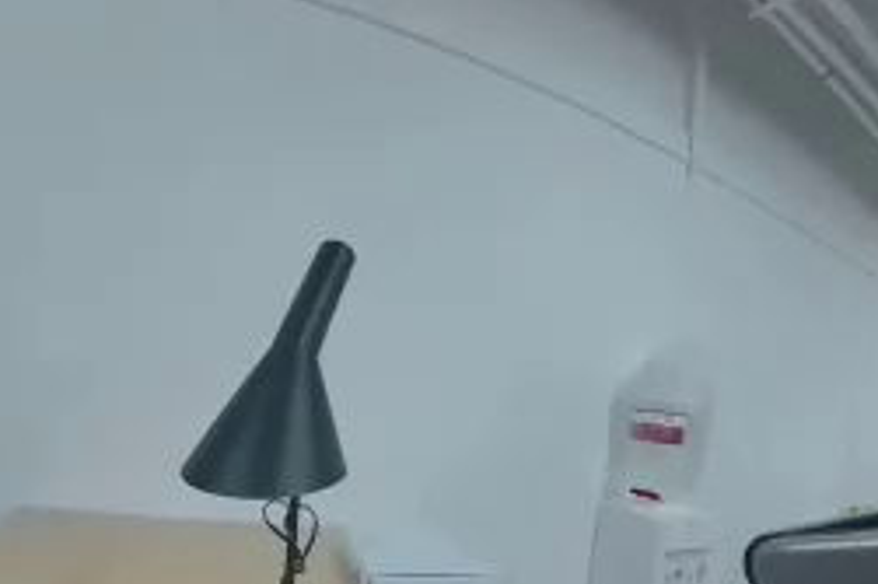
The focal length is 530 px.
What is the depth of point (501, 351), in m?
1.51
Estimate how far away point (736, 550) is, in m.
2.06
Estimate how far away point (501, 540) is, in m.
1.50
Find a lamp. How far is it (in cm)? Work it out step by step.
Position in the image: (274, 445)
Edge pixels: (183, 470), (340, 475)
Size in the image = √((340 − 183)² + (475 − 470)²) = 157 px
Real size ≈ 13.3 cm
Depth = focal length × real size / size in the image = 530 × 13.3 / 157 = 44.9 cm
